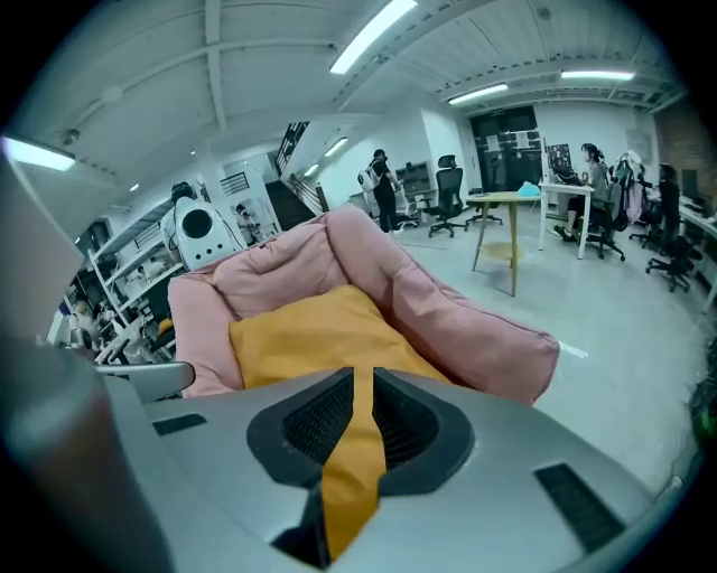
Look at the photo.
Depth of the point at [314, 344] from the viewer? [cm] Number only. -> 29.0
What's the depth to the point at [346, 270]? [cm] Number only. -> 52.1
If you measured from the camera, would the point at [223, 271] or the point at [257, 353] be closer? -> point at [257, 353]
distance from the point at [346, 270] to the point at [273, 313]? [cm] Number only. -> 25.0
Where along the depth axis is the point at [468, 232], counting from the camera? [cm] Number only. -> 233.6
